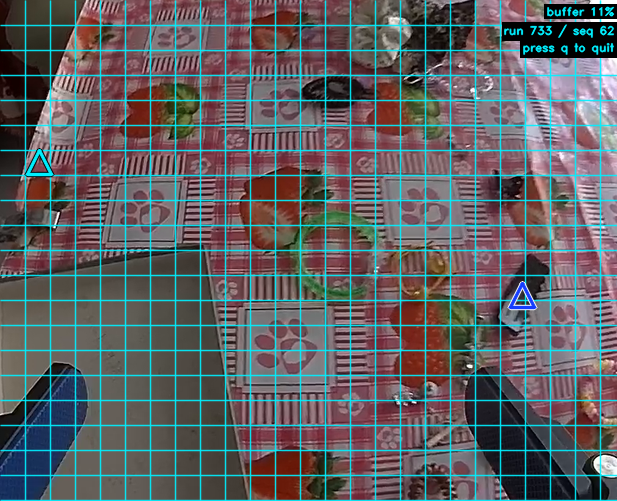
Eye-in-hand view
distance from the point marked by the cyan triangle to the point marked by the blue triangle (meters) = 0.494
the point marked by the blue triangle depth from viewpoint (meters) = 0.374
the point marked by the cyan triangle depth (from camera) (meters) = 0.408
